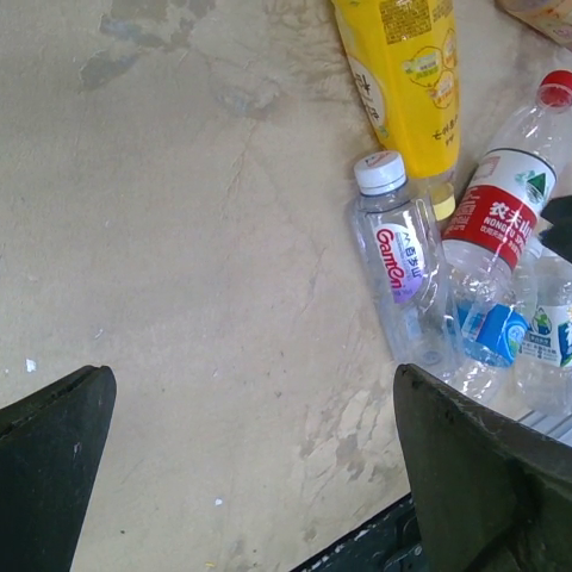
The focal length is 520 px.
Operator: is the white cap located at [380, 175] down or up from the yellow-labelled bottle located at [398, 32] in the frame
Robot: Down
Operator: which side of the image does the yellow-labelled bottle need to move toward to line up with the gripper?
Robot: Left
Operator: On which side of the white cap located at [380, 175] does the gripper appear in the picture, right or left?
Robot: Left
